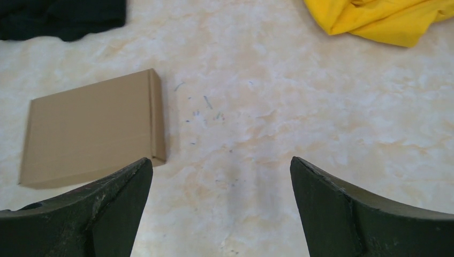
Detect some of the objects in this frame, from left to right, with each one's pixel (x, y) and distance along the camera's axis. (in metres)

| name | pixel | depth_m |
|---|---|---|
| black cloth | [68, 20] | 0.415 |
| brown cardboard box | [90, 133] | 0.311 |
| yellow cloth | [398, 22] | 0.270 |

